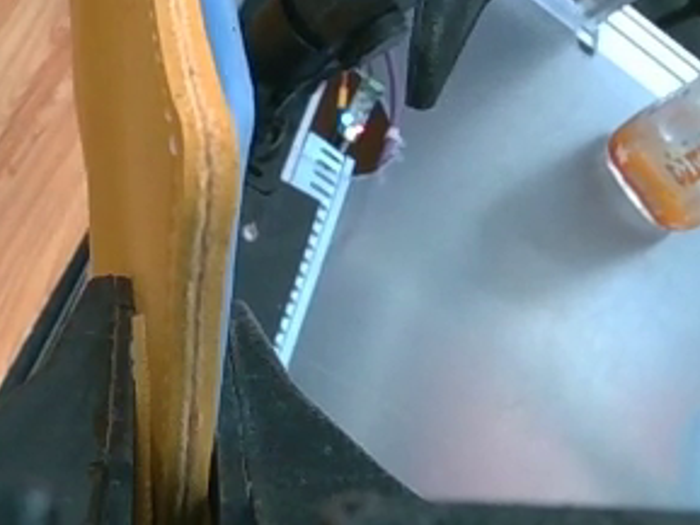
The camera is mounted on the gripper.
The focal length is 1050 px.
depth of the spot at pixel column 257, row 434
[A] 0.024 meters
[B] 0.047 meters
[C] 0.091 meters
C
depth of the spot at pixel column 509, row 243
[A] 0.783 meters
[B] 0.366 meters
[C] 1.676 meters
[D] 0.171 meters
A
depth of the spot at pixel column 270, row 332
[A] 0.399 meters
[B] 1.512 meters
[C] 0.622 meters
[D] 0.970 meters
C
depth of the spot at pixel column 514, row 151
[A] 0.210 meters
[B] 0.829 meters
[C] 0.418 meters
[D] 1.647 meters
B
